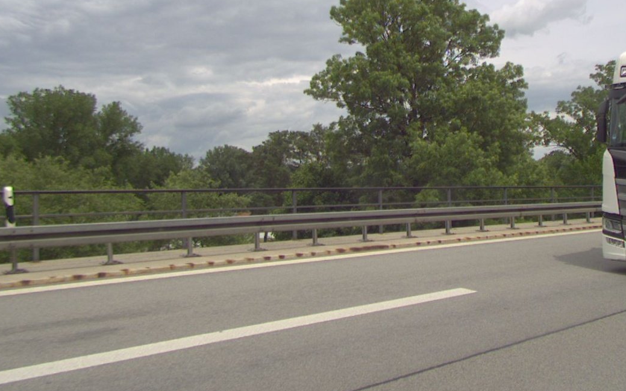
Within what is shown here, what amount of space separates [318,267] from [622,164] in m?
5.10

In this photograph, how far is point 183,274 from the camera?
8817mm

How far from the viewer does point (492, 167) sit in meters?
31.5

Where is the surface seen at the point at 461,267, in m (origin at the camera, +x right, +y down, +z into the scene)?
(2.34, 1.10, 9.26)

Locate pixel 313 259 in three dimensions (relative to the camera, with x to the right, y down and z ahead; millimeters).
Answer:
(18, 1039, 10115)

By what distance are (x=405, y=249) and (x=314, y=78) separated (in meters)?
29.5

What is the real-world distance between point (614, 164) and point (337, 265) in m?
4.75

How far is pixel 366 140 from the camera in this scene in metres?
34.5

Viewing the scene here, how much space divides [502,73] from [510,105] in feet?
10.2

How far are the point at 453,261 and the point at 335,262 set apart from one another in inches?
78.7

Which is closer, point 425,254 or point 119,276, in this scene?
point 119,276

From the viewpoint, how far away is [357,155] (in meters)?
37.2

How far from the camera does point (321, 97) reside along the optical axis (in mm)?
39581

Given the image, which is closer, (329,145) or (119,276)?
(119,276)

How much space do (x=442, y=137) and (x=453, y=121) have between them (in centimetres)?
101

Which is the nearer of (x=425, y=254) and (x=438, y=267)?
(x=438, y=267)

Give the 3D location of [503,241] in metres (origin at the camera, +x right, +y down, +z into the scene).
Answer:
(4.15, 0.97, 12.73)

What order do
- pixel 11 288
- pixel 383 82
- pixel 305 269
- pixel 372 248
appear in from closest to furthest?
pixel 11 288, pixel 305 269, pixel 372 248, pixel 383 82

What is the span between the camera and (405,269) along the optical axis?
915 centimetres

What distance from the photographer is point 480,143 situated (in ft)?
115

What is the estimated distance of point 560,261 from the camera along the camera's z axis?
32.6 feet

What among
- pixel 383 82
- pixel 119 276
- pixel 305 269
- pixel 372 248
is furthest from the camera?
pixel 383 82

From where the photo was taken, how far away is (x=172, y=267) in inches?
368
